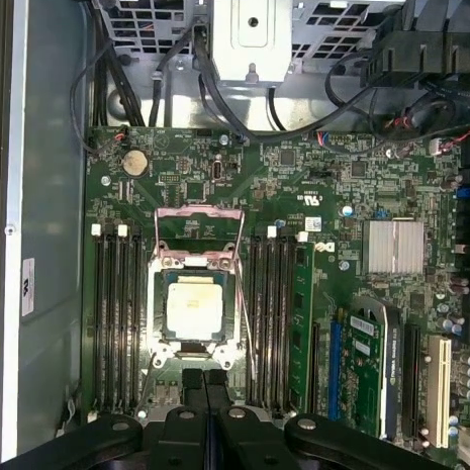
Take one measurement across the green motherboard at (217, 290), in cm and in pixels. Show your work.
Physical size ≈ 30.6 cm
Edges: (84, 283), (460, 304)
Size in the image = sqrt((460 - 84)^2 + (304 - 283)^2) = 377 px
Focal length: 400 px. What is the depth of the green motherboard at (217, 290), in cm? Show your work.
Depth = focal length * physical size / size in the image = 400 * 30.6 / 377 = 32.5 cm
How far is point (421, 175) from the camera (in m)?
0.325
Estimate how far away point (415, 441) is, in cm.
32.0
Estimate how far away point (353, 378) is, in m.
0.290
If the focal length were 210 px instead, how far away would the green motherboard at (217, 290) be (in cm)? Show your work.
Depth = focal length * physical size / size in the image = 210 * 30.6 / 377 = 17.0 cm
